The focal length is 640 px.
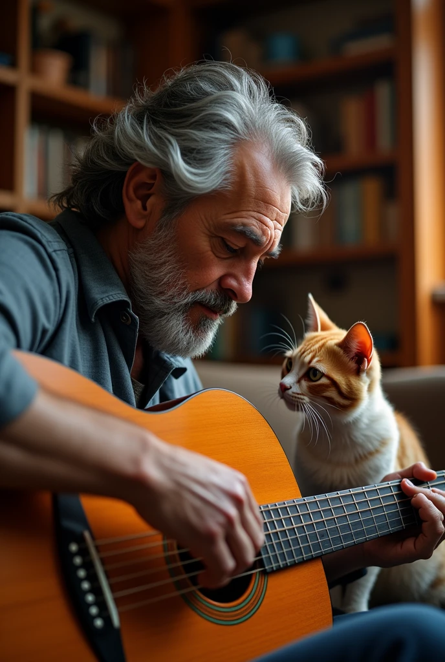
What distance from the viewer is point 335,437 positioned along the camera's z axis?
53.8 inches

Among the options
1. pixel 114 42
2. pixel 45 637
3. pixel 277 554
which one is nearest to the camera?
pixel 45 637

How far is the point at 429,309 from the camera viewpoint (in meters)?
2.89

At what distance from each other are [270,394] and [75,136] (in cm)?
211

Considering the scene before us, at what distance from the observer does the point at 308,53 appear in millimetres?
3385

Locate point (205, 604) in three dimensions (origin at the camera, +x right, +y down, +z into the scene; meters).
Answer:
(-0.02, 0.36, 0.83)

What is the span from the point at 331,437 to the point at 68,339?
25.4 inches

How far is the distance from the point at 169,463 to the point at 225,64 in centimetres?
86

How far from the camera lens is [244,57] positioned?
3.22m

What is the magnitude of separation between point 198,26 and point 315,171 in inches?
96.0

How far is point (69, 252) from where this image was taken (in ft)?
3.42

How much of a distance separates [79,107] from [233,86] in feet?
6.56

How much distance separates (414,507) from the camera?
42.9 inches

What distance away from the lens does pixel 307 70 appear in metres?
3.09

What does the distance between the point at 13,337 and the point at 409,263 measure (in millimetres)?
2328

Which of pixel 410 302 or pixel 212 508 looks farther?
pixel 410 302

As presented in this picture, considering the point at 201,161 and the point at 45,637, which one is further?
the point at 201,161

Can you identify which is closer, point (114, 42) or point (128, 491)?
point (128, 491)

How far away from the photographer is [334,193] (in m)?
3.16

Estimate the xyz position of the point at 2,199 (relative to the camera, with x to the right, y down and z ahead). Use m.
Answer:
(-0.89, -0.53, 2.60)

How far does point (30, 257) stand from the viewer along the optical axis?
35.4 inches

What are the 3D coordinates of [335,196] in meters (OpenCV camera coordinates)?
(0.56, -0.67, 3.16)

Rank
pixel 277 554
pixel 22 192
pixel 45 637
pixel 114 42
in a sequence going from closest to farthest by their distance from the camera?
pixel 45 637 < pixel 277 554 < pixel 22 192 < pixel 114 42
